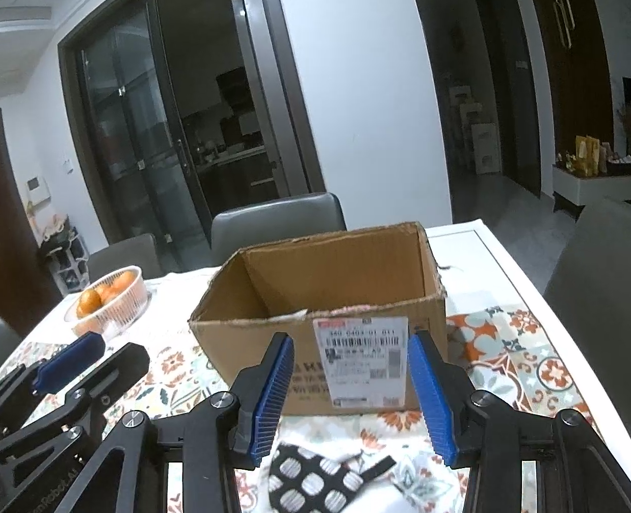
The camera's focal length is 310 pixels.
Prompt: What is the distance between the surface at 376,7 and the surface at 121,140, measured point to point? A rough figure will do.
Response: About 5 feet.

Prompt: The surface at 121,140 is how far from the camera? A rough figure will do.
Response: I'd estimate 5 feet.

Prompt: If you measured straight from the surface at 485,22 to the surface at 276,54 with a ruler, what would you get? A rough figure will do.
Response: About 9 feet.

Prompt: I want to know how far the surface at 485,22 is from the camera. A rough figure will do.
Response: Approximately 7 feet.

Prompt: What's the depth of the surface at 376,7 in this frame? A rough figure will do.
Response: It's 3 feet away.

